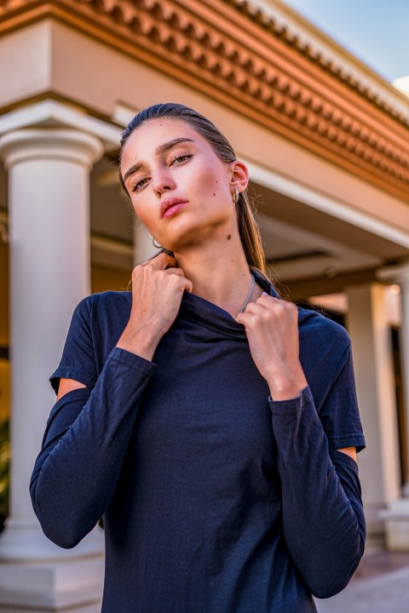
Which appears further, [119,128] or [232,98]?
[232,98]

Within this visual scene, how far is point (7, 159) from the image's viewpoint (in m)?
5.44

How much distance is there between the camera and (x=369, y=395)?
11.5 meters

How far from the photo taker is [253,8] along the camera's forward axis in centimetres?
671

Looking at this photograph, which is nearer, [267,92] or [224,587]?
[224,587]

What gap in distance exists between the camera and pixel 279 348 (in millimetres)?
1351

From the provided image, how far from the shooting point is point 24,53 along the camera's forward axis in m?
5.23

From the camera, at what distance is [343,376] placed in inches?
58.3

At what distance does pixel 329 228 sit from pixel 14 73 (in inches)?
185

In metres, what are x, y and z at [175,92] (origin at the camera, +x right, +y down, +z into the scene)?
(-0.21, -1.56, 6.20)

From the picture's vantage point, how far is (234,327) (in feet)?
4.66

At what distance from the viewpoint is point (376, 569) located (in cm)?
926

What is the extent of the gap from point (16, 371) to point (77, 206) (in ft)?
3.59

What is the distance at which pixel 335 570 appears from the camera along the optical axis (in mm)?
1333

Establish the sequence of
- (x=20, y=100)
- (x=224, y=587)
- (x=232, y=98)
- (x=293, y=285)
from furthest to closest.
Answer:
(x=293, y=285)
(x=232, y=98)
(x=20, y=100)
(x=224, y=587)

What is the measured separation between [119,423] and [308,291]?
452 inches

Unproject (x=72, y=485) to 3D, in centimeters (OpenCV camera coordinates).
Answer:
(-19, 27, 126)

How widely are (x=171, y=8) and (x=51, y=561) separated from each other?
3686 millimetres

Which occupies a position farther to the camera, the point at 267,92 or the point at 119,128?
the point at 267,92

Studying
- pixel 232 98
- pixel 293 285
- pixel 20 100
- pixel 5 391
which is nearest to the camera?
pixel 20 100

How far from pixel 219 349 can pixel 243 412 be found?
0.39ft

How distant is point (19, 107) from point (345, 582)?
14.8 feet

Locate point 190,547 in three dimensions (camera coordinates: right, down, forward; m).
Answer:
(-0.02, 0.36, 1.28)
